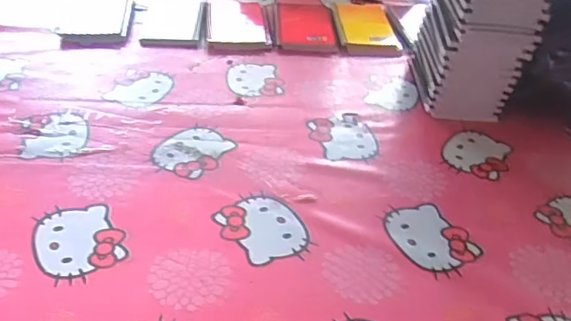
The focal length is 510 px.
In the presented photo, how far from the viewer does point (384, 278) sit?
1.443 ft

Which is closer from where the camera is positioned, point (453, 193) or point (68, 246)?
point (68, 246)

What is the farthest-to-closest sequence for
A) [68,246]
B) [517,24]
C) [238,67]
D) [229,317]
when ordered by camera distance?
[238,67]
[517,24]
[68,246]
[229,317]

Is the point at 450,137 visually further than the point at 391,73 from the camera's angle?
No

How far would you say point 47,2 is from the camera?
0.777 meters

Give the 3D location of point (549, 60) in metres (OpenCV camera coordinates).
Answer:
(0.313, -0.119, 0.606)

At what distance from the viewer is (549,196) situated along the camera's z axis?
538 mm

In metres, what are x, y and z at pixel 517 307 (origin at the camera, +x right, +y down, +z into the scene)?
(0.194, 0.123, 0.426)

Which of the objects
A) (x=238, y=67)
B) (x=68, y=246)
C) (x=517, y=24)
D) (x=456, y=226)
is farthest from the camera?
(x=238, y=67)

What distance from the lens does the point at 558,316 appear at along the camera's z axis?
42.3cm

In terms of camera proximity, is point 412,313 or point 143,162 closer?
point 412,313

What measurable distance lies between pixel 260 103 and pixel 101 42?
0.264 meters

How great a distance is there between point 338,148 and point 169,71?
0.832ft

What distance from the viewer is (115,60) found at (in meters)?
0.680

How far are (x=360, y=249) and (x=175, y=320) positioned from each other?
0.571 feet

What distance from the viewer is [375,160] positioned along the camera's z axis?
56.2 cm

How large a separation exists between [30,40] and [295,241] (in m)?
0.494

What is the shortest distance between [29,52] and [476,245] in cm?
60.8

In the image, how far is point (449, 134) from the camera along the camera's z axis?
608 millimetres

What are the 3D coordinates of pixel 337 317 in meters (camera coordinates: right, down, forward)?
(0.041, 0.126, 0.407)

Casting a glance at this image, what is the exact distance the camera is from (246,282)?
42.6cm

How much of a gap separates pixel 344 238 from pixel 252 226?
0.085 m

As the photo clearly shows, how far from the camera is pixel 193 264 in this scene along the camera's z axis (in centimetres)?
43.7
